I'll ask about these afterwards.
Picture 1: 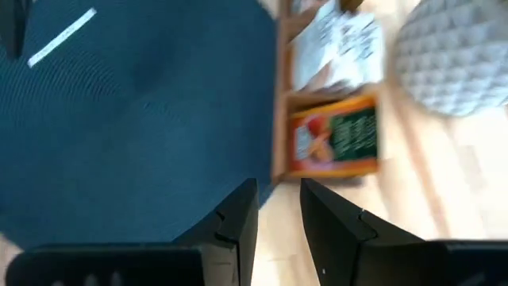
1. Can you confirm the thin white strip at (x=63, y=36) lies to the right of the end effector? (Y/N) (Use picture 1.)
N
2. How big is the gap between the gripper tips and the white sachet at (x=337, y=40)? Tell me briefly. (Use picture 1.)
Close to 17.0 centimetres.
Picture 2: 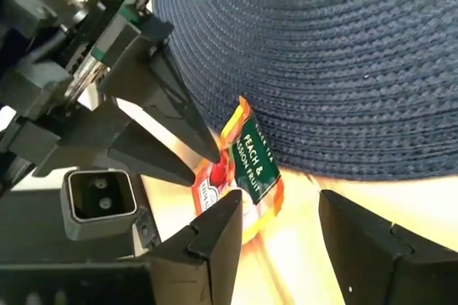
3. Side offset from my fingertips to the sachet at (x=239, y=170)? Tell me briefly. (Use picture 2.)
Close to 2.1 centimetres to the left.
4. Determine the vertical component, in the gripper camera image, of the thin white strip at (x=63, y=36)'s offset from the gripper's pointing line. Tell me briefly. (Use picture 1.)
Around 7.0 centimetres up, I think.
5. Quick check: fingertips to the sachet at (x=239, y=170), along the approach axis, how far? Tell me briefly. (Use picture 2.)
Something like 3.8 centimetres.
